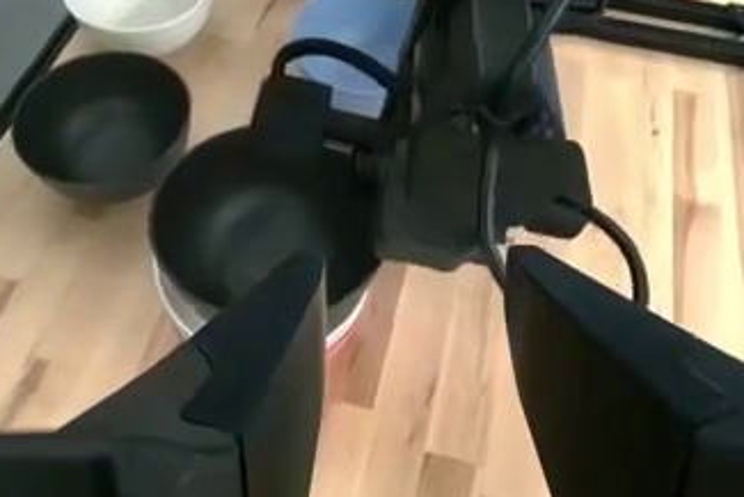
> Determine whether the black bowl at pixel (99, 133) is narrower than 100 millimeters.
no
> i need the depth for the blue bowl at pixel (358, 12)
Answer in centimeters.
76.3 centimeters or so.
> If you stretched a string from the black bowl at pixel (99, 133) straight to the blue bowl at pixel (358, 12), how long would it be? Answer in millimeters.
The distance is about 280 millimeters.
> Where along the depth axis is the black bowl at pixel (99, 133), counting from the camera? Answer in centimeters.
68.6 centimeters.
